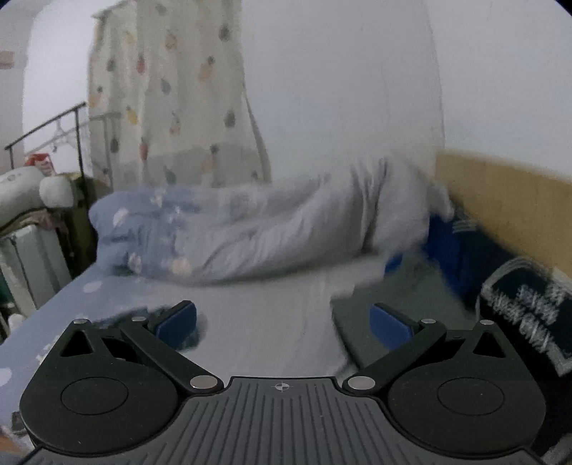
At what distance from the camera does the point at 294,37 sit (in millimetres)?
1134

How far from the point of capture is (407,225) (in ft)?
2.911

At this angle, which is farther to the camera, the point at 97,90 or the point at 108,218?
the point at 97,90

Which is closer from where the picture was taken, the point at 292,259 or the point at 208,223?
the point at 292,259

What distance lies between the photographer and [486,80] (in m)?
0.740

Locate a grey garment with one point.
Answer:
[393,292]

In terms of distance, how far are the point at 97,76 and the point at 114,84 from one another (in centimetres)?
19.9

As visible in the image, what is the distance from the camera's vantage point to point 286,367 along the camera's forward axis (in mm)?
543

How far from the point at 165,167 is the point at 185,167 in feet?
0.441

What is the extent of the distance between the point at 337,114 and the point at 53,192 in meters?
1.542

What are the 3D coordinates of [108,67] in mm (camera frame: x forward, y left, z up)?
(1216, 1131, 1118)

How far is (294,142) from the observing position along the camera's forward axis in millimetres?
1338

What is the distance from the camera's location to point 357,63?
1152 millimetres

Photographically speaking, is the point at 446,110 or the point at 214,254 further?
the point at 446,110

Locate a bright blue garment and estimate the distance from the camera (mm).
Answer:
(453, 246), 796 mm

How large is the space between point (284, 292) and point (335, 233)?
271 mm

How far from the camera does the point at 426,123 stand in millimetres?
1214

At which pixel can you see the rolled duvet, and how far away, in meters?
(250, 233), 0.969 meters

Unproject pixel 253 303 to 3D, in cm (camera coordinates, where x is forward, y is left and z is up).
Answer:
(79.4, 8.4, -19.4)

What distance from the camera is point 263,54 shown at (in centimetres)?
118.5
